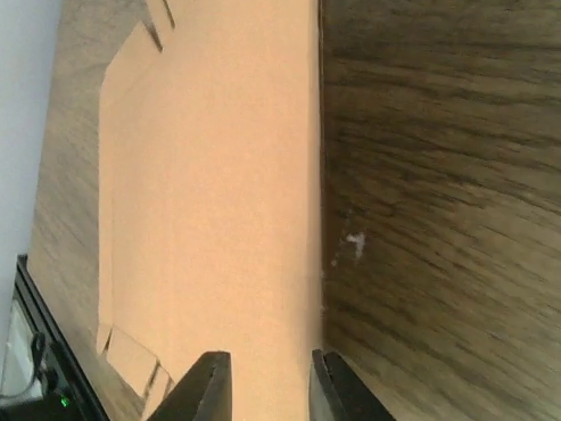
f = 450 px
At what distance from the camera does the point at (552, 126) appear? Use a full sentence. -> The range from the camera to the point at (552, 126) is 5.8 inches.
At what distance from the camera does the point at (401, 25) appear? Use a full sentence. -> The range from the camera to the point at (401, 25) is 7.5 inches.
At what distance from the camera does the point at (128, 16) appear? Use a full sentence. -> The range from the camera to the point at (128, 16) is 15.1 inches.
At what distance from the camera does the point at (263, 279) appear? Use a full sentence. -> The range from the camera to the point at (263, 279) is 9.6 inches.
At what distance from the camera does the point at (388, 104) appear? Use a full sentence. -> The range from the camera to the point at (388, 104) is 7.6 inches.
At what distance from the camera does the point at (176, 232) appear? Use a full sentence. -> The range from the camera to the point at (176, 232) is 12.3 inches.
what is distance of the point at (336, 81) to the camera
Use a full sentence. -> The picture puts the point at (336, 81) at a depth of 8.4 inches.
